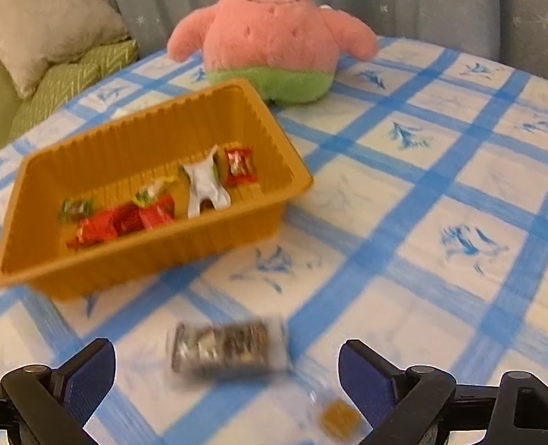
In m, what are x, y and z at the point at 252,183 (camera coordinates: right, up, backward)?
(-0.021, 0.038, -0.440)

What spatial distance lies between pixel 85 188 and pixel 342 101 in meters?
0.33

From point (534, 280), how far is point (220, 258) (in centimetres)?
26.2

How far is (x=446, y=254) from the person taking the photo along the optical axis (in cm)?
33.8

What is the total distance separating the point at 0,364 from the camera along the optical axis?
12.53 inches

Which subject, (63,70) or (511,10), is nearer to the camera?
(511,10)

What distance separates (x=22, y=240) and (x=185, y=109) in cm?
22.1

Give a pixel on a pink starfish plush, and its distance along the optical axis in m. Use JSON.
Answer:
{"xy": [276, 20], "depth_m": 0.456}

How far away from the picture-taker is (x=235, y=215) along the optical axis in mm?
322

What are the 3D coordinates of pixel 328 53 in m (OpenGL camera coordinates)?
(0.066, 0.196, -0.491)

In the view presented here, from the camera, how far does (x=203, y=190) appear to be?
0.41 metres

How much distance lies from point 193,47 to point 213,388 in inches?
15.96

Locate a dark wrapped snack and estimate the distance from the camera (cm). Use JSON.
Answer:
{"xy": [229, 346], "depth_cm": 28.6}

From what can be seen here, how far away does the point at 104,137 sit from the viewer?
45.8 centimetres

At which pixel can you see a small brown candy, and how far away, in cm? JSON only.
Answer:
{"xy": [338, 418], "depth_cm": 24.7}

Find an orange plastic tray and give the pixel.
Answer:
(33, 263)

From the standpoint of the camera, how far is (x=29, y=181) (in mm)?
425

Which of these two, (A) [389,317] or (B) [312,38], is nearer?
(A) [389,317]

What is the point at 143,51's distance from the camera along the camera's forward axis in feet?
4.32

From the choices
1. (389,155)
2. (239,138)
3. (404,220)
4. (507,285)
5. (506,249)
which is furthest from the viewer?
(239,138)

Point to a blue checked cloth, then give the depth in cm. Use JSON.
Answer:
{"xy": [466, 216], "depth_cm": 36.5}

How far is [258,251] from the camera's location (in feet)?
1.23
